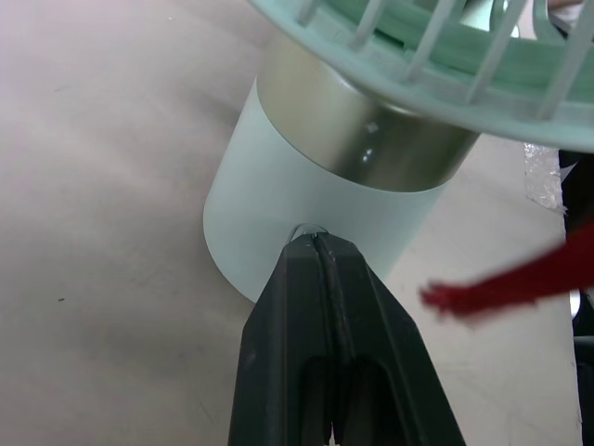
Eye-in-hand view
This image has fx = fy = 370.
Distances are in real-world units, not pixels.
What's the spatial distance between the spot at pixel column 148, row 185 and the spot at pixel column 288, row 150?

7.0 centimetres

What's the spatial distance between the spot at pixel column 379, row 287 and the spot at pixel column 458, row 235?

11.7 centimetres

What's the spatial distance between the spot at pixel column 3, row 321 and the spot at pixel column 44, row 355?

1.5 centimetres

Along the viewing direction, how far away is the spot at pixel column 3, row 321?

9.7 centimetres

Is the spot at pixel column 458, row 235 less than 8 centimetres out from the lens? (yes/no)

no

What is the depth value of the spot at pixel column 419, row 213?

10.5 centimetres

